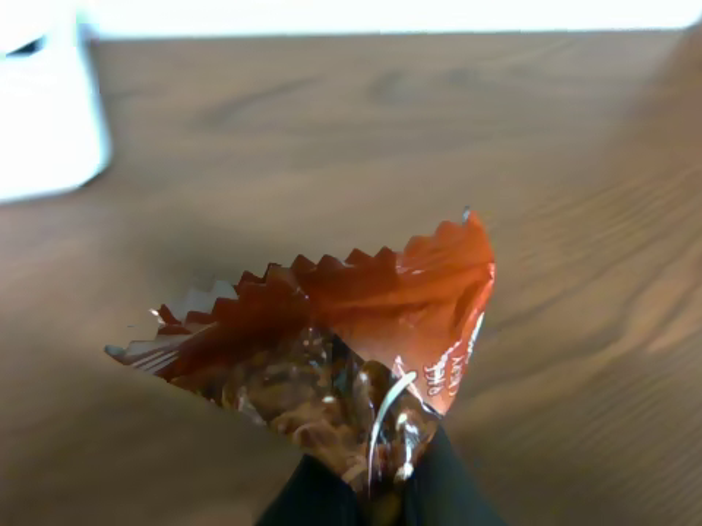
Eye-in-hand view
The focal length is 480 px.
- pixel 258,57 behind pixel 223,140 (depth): 7 centimeters
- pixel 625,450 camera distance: 23 centimeters
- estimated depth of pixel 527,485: 22 centimeters
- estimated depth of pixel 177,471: 20 centimeters
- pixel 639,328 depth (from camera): 29 centimeters
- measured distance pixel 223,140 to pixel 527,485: 27 centimeters
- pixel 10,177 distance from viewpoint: 24 centimeters
